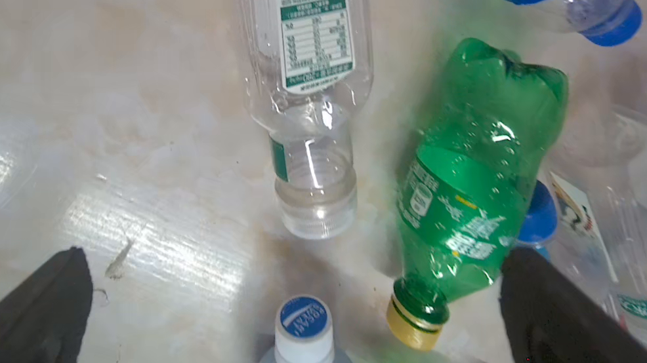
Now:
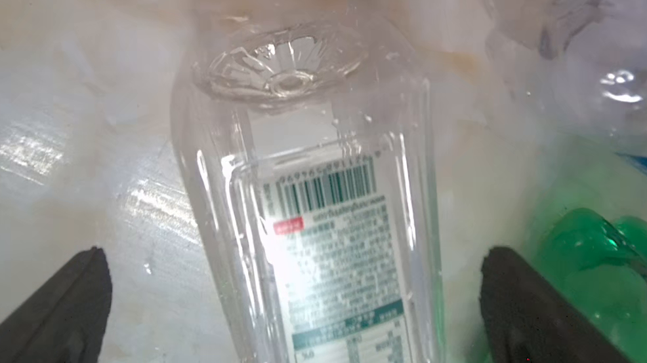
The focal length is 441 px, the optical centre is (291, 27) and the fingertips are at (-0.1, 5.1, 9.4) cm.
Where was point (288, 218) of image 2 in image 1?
out of view
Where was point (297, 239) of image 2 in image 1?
out of view
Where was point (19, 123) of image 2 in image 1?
out of view
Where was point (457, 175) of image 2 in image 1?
[386, 14]
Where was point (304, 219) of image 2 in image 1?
out of view
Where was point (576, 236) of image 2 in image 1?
[464, 50]
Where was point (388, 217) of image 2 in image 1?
out of view
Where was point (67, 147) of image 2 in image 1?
out of view
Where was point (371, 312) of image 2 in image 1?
[326, 1]
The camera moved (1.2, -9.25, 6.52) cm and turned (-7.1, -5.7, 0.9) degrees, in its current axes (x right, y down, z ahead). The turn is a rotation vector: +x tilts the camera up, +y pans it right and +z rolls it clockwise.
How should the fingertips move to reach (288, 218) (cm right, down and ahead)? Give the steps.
Match in image 1: out of view, so can't triangulate
Estimated depth ≈ 9.0 cm
Right of the camera ≈ -0.1 cm
Down from the camera ≈ 3.7 cm
From the fingertips = (right, down, depth) − fingertips = (-0.1, 3.7, 9.0) − (-0.1, 5.1, 9.4) = (0.0, -1.4, -0.4) cm
Between the fingers? maybe
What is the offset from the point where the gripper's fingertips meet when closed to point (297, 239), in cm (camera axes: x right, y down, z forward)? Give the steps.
Match in image 1: out of view, so can't triangulate
Estimated depth ≈ 9.2 cm
Right of the camera ≈ 0.1 cm
Down from the camera ≈ 4.2 cm
From the fingertips = (right, down, depth) − fingertips = (0.1, 4.2, 9.2) − (-0.1, 5.1, 9.4) = (0.2, -0.9, -0.2) cm
Between the fingers? yes
